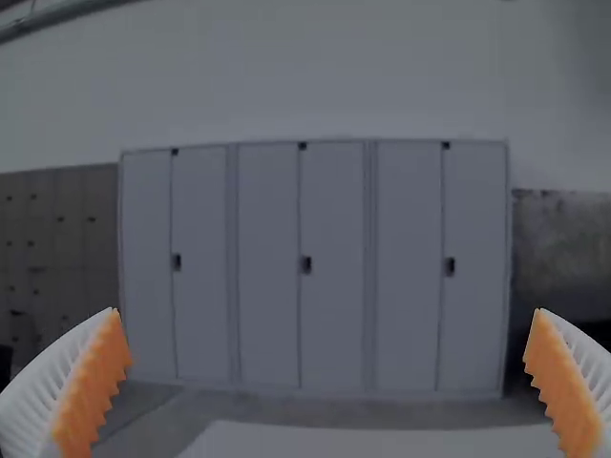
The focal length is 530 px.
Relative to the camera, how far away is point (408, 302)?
11.808 ft

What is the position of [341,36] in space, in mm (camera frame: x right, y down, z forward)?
(67, -1663, 4061)

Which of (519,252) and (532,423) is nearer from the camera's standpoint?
(532,423)

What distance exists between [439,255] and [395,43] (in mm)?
1775

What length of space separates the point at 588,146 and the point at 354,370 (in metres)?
2.620

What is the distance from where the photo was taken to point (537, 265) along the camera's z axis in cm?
395.8

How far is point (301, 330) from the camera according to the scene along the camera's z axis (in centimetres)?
371.1

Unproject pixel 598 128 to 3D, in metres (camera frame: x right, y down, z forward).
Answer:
(2.235, -0.929, 3.824)

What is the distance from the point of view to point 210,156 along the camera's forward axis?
3759 millimetres

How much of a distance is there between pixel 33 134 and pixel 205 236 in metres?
2.390

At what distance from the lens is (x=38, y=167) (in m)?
4.354

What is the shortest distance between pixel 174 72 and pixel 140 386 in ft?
8.744

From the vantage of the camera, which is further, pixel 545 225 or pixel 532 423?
pixel 545 225

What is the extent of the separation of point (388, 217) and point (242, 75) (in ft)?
5.758

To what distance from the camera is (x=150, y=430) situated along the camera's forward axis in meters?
2.859

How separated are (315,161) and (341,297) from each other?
3.153 feet

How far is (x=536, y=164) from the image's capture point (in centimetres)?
392.3

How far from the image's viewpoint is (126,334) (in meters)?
3.879

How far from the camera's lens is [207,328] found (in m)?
3.807

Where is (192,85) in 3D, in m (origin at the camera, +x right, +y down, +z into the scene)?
(-1.209, -1.315, 4.214)

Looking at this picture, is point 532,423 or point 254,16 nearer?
point 532,423
